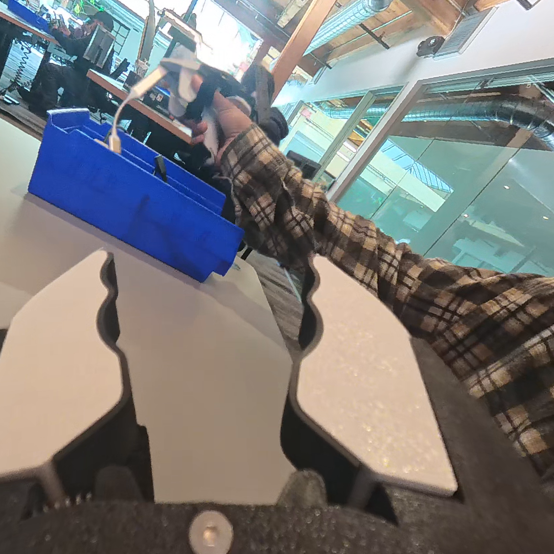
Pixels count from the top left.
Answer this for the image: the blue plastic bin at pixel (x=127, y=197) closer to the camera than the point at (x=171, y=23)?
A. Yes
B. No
A.
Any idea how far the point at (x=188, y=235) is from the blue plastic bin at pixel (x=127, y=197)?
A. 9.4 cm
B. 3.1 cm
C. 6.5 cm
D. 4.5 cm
A.
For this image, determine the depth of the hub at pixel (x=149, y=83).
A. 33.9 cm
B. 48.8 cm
B.
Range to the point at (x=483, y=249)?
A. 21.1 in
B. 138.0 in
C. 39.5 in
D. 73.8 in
B.
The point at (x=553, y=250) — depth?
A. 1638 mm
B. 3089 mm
B.
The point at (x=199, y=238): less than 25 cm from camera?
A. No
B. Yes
A.
